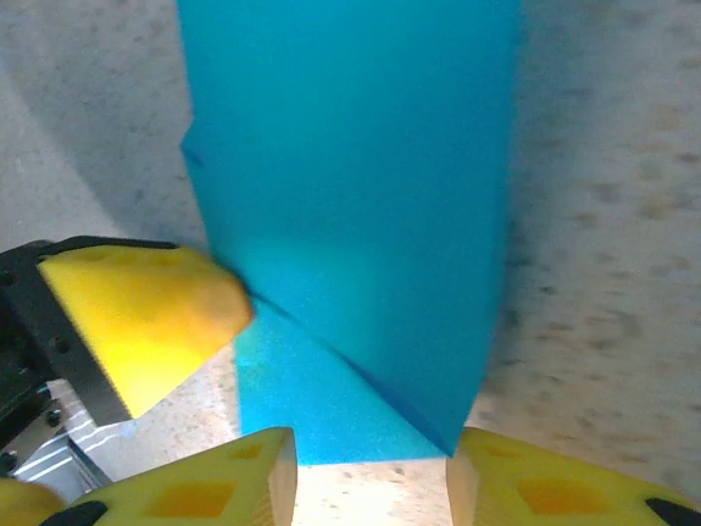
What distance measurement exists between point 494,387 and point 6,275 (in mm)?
146

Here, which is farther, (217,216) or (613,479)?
(217,216)

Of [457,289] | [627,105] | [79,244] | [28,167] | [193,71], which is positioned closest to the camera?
[627,105]

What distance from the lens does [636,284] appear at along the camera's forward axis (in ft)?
0.22

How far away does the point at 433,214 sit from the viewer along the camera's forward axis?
0.09m

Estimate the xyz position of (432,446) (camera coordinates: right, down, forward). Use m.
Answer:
(0.019, 0.042, 0.108)

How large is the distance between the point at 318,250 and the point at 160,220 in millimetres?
93

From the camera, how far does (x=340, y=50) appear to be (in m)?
0.09

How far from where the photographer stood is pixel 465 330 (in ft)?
0.30

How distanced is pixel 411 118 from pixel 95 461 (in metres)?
0.59

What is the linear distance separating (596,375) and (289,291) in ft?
0.25

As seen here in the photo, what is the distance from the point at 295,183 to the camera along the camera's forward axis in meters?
0.11

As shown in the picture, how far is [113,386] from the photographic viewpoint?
0.506 ft

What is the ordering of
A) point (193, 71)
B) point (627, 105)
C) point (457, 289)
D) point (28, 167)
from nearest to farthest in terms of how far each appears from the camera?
point (627, 105)
point (457, 289)
point (193, 71)
point (28, 167)

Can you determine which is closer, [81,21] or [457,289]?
[457,289]

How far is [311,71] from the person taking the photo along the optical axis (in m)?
0.10

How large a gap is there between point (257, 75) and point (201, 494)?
0.279 feet

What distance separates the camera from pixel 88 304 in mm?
144

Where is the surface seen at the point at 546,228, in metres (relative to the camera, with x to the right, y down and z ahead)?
(0.030, -0.005, 0.073)

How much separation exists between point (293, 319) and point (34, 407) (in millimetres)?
99

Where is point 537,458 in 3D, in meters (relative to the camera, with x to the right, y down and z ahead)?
(0.030, 0.031, 0.074)

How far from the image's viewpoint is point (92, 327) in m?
0.15
